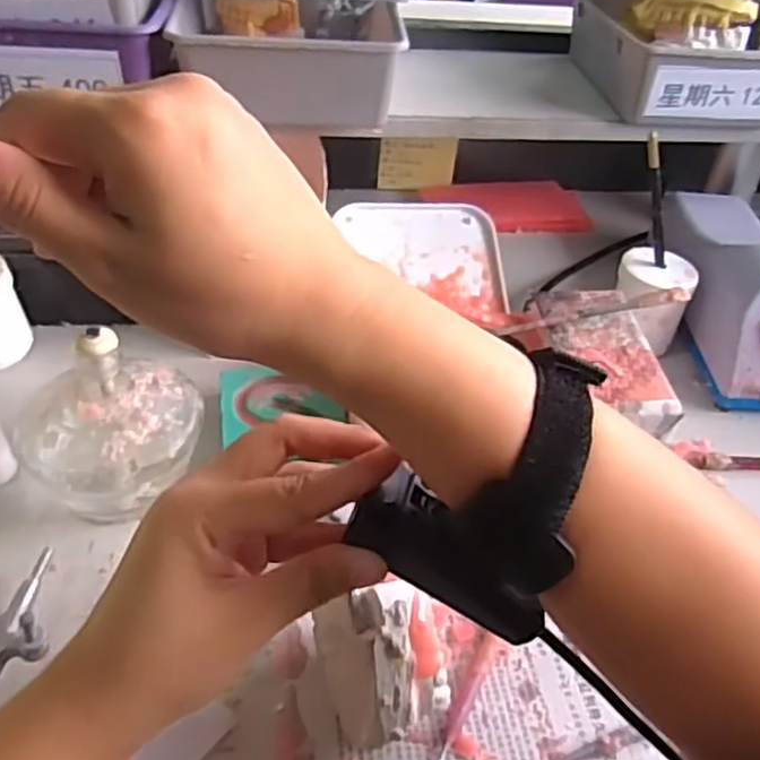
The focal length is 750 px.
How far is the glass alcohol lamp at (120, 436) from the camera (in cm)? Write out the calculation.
Edges: (169, 365), (63, 506)
Physical size ~ 9.3 cm
Apparent size = sqrt((169 - 63)**2 + (506 - 365)**2) = 176 px
Depth = focal length * physical size / apparent size = 750 * 9.3 / 176 = 39.6 cm
